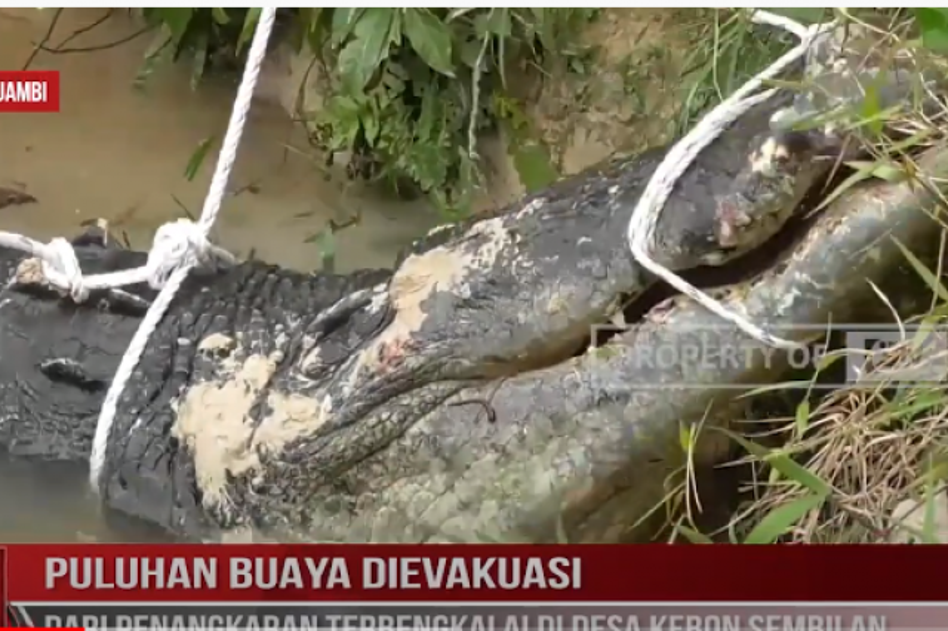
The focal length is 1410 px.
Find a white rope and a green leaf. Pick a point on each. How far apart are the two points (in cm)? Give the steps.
White rope: pixel (182, 243), depth: about 126.4 cm
Green leaf: pixel (782, 464), depth: about 122.6 cm
Gap across the image: about 56.5 cm
Depth gap = 126.4 - 122.6 = 3.8 cm
Straight-line distance = sqrt(gap across the image^2 + depth gap^2) = sqrt(56.5^2 + 3.8^2) = 56.6 cm
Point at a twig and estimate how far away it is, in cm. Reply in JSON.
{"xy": [476, 98], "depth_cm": 127.1}
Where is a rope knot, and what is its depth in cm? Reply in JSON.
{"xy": [175, 251], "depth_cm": 126.6}
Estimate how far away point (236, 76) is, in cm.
125.6
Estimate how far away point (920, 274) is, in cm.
120.2
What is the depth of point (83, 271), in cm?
129.0
